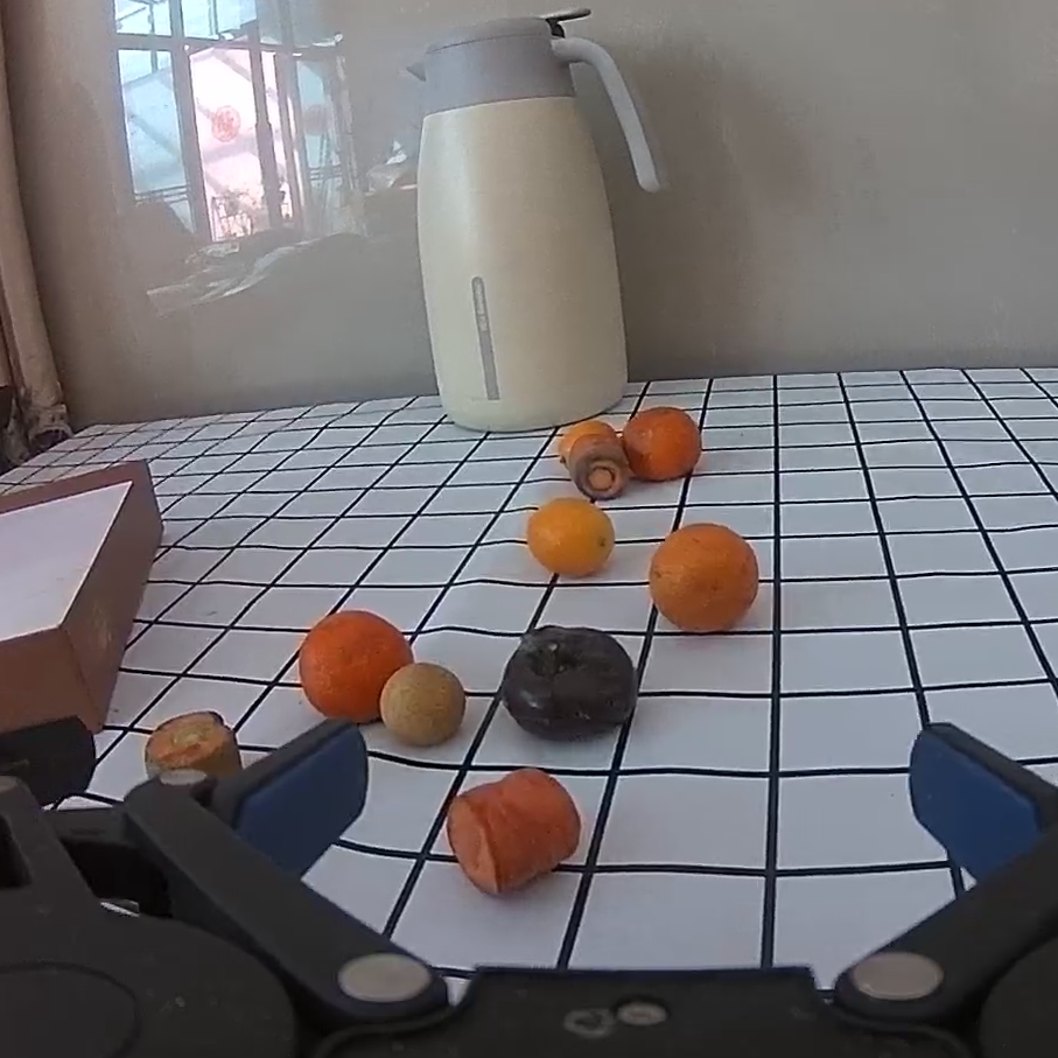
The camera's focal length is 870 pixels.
With the gripper opened to 0.028 m, will the dark round fruit near (570, 681) fit between the fingers? Return a boolean. False
Tell me how far it is between the small tan fruit near (421, 702) and the carrot stub near (512, 829). About 0.074 m apart.
Say how far the dark round fruit near (570, 681) is from the cream thermos jug near (519, 260). ~0.343 m
